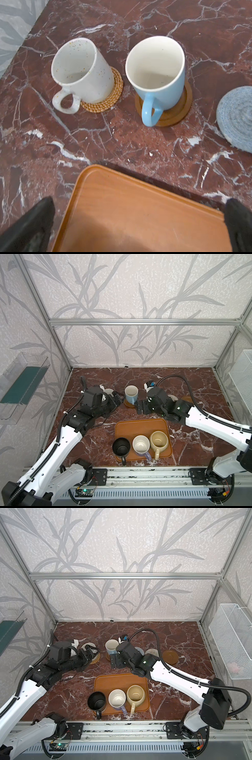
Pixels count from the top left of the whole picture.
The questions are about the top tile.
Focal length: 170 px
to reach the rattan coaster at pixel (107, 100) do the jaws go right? no
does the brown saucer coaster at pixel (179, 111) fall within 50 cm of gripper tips yes
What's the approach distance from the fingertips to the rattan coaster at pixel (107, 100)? 27.2 cm
